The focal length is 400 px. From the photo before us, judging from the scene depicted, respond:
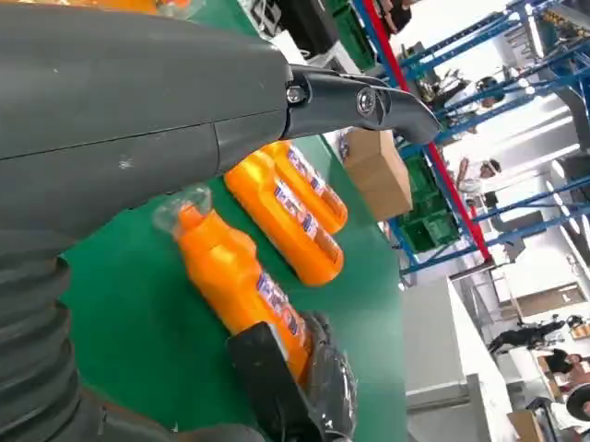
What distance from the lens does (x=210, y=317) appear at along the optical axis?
0.461m

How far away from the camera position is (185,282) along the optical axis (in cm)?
45.0

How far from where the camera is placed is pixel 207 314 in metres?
0.459

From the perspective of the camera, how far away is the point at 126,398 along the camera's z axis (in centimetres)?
34.8

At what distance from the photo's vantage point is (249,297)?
0.415 m

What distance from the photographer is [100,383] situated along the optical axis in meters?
0.336

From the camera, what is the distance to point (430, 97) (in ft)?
13.523

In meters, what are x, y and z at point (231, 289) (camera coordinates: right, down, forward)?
(-0.062, 0.070, 0.409)

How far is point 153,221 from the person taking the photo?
0.438 metres

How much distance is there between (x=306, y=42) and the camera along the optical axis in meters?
1.081
